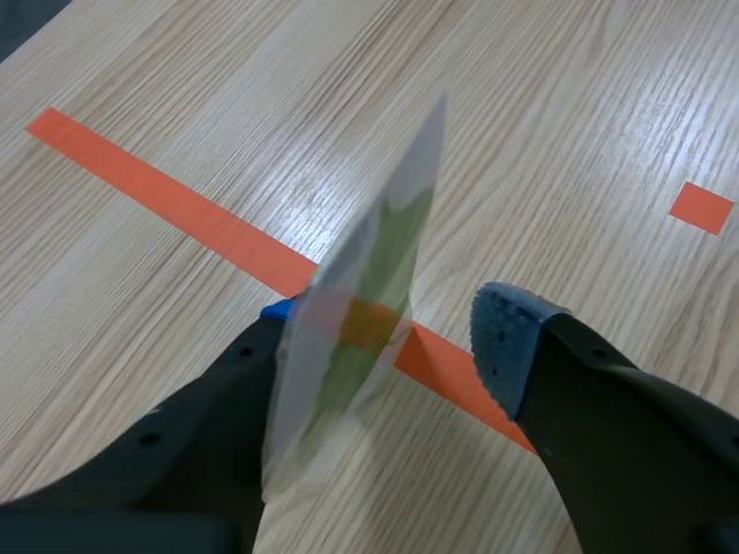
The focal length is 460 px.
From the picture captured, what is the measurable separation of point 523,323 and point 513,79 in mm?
168

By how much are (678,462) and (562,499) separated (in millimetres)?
42

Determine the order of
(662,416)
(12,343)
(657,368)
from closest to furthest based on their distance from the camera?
(662,416)
(657,368)
(12,343)

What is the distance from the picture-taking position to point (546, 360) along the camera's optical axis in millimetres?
106

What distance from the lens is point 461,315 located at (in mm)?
186

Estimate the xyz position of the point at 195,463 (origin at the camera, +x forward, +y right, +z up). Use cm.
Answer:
(7.6, -3.0, -3.0)

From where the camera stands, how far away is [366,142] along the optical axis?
0.229 m

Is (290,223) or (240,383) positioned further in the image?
(290,223)

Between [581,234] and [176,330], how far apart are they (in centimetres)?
18.2

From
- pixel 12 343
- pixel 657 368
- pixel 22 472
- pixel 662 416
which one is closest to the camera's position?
pixel 662 416

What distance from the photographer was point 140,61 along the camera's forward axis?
279 millimetres

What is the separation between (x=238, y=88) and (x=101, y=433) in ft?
0.631

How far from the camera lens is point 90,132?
0.261 meters

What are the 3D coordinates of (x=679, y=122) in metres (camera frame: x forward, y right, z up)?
(0.207, 0.141, 0.075)

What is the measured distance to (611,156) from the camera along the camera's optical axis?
20.5 centimetres

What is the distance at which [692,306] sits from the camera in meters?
0.174

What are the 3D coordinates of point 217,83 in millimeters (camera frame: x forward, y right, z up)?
(262, -90, 118)

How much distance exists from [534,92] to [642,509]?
0.202 meters

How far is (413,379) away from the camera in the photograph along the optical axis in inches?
7.03

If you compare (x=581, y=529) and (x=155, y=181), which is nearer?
(x=581, y=529)

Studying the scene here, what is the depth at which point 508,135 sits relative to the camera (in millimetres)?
218

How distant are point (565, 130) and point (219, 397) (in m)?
0.200

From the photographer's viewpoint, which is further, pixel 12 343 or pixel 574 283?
pixel 12 343
